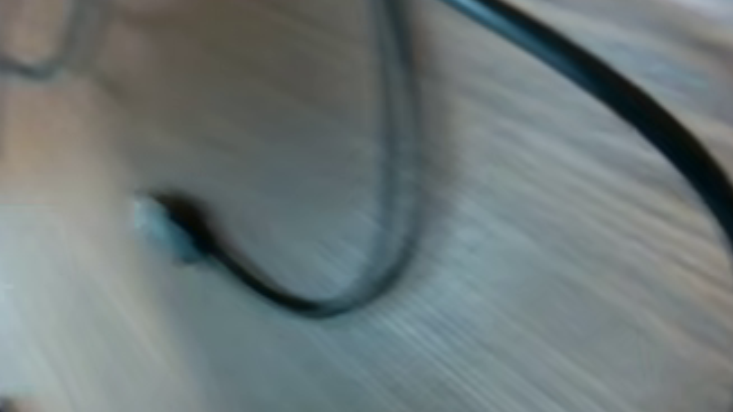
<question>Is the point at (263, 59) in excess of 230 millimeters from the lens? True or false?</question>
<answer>false</answer>
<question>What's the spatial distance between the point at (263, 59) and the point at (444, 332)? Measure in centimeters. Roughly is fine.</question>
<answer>Straight line: 7 centimeters.</answer>
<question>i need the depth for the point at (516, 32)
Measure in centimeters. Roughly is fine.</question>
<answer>11 centimeters, roughly.</answer>
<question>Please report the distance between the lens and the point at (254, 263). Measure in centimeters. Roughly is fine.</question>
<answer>Roughly 18 centimeters.</answer>
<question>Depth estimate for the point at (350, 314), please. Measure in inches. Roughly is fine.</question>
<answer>About 6 inches from the camera.</answer>
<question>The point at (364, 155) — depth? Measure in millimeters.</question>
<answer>The point at (364, 155) sits about 141 millimeters away.</answer>
